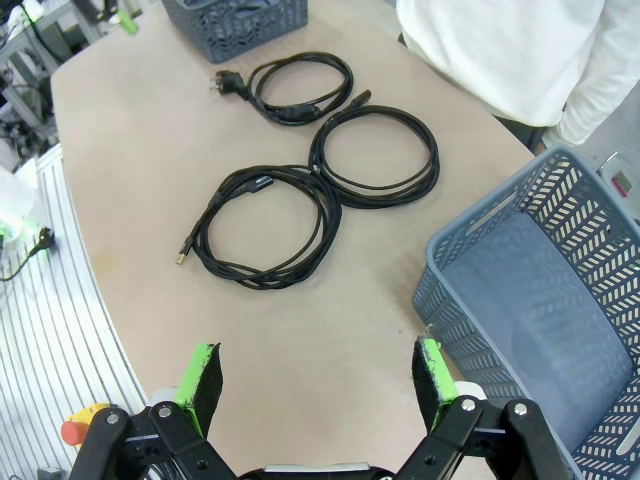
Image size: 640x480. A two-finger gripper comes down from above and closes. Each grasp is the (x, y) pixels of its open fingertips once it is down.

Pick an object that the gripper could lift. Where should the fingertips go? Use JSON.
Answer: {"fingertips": [[242, 110], [276, 102]]}

